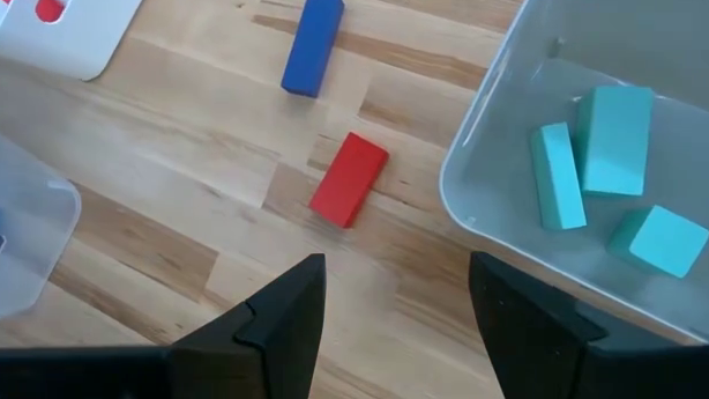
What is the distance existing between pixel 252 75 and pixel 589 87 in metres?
0.244

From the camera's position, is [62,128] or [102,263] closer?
[102,263]

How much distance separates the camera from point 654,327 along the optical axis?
22.1 cm

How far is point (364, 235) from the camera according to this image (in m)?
0.269

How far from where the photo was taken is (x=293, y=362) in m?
0.076

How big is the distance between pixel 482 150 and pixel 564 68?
75 mm

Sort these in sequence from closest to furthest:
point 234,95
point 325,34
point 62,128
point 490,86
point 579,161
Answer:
1. point 490,86
2. point 579,161
3. point 325,34
4. point 234,95
5. point 62,128

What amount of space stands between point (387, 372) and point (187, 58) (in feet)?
0.964

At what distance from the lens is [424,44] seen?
27.1cm

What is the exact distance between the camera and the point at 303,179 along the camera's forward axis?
0.284 metres

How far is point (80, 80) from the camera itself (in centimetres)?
34.2

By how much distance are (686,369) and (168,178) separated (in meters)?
0.333

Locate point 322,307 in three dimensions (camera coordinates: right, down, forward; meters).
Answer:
(-0.008, 0.029, 0.100)

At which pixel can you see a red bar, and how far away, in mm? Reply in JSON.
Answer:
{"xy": [349, 180], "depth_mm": 258}

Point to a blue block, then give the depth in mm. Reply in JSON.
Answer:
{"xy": [311, 26], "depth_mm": 277}

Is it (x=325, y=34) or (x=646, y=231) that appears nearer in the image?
(x=646, y=231)

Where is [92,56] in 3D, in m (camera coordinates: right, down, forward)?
(-0.219, -0.120, 0.319)

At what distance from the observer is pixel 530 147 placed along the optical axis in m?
0.246

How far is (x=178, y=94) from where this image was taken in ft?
1.039
